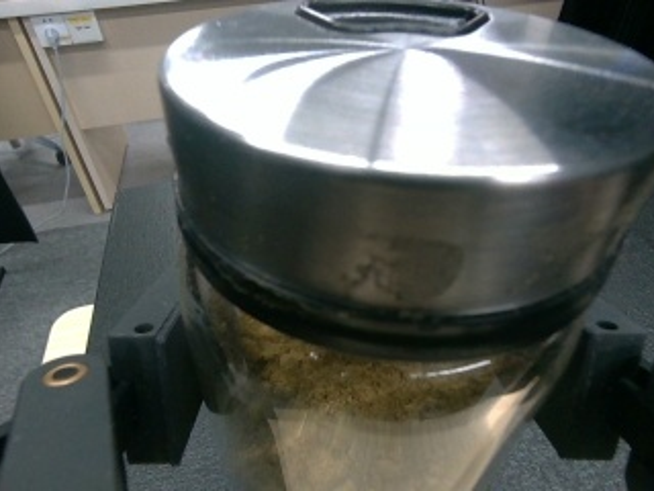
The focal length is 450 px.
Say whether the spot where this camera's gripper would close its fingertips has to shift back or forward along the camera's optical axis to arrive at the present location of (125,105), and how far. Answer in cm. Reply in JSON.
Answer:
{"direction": "forward", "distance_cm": 150.5}

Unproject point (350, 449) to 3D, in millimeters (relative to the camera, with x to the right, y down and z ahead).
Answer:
(4, 33, 71)

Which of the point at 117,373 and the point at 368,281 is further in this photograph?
the point at 117,373

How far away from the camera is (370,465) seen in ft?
0.240

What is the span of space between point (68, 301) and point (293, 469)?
1528 millimetres

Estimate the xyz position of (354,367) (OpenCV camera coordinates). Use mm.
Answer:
(4, 17, 63)

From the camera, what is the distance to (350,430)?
0.069 m

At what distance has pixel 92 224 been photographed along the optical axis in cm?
166.8

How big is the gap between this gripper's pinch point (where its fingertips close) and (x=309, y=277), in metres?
0.058

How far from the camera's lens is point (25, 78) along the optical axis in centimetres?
146.7

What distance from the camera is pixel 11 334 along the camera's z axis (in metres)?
1.267

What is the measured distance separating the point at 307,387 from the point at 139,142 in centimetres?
251.5

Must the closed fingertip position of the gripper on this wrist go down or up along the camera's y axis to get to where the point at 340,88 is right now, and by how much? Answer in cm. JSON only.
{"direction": "up", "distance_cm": 2.9}

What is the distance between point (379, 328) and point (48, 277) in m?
1.671

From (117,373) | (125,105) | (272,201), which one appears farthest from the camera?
(125,105)

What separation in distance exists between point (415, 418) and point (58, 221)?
198.6 cm

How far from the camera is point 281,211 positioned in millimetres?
53

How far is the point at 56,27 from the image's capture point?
1.395 meters

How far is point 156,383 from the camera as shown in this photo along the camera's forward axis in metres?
0.078

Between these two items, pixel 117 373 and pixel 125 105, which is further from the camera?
pixel 125 105

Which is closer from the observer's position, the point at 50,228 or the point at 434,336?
the point at 434,336

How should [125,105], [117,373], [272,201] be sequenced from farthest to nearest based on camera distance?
[125,105] > [117,373] > [272,201]

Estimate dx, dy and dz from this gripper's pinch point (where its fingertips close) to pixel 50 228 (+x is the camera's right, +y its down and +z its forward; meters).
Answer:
(-1.087, -0.075, 1.586)

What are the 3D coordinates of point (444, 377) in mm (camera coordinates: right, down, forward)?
(17, 19, 63)

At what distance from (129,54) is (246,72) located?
1.708m

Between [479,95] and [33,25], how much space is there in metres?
1.754

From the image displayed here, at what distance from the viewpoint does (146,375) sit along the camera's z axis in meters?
0.078
